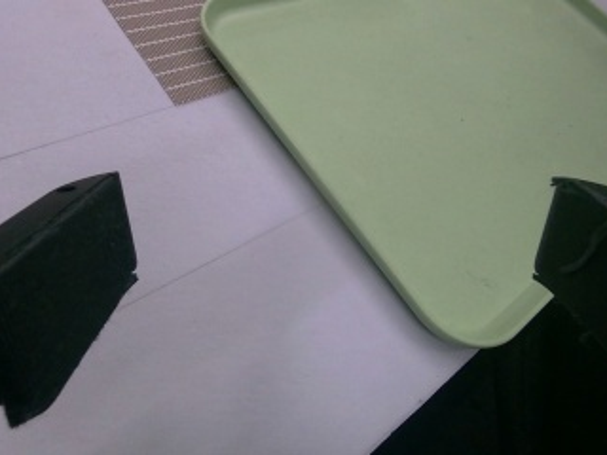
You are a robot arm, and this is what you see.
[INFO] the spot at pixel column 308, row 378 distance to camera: 17.7 centimeters
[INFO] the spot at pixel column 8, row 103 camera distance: 20.4 centimeters
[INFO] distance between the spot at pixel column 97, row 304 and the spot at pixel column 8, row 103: 18.4 centimeters
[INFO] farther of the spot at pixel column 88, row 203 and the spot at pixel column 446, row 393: the spot at pixel column 446, row 393
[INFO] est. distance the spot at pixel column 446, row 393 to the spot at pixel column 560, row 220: 13.4 centimeters
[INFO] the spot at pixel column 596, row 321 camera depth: 7.4 centimeters
